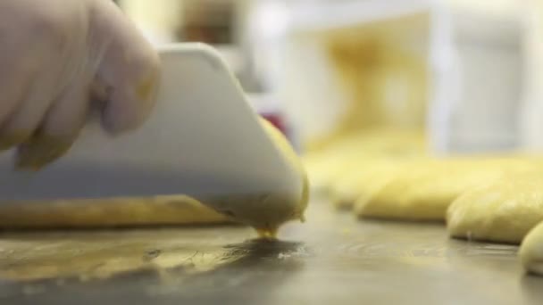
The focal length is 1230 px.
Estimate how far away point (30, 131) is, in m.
0.61
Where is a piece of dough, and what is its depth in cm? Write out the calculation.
Location: (432, 186)
Edge pixels: (355, 211), (525, 161)
Apparent span = √((525 - 355)² + (211 - 161)²) = 177 px
Physical span ≈ 13.0 cm
Distance from the camera = focal length · physical span / apparent span = 1230 · 13.0 / 177 = 90.3 cm
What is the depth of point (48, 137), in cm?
62.4
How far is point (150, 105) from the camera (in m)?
0.64
